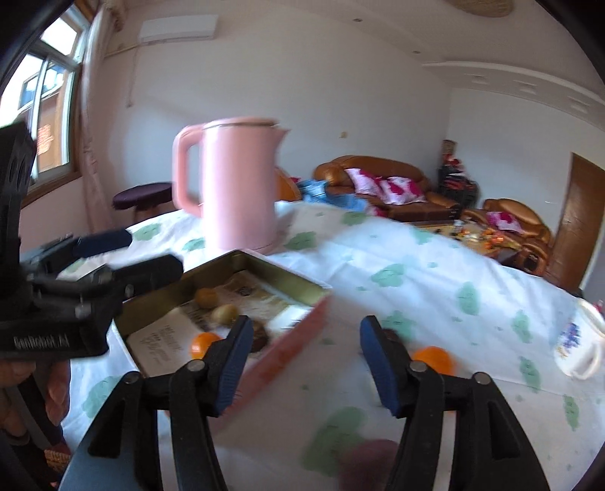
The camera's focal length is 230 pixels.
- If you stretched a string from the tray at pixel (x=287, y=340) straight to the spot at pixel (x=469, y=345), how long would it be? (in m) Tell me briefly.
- Close to 0.2 meters.
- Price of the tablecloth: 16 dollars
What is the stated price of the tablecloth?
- The stated price of the tablecloth is 16 dollars.
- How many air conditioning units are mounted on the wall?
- There is one air conditioning unit mounted on the wall.
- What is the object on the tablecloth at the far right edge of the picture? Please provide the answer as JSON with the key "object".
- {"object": "white mug"}
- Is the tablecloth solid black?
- No, it is not.
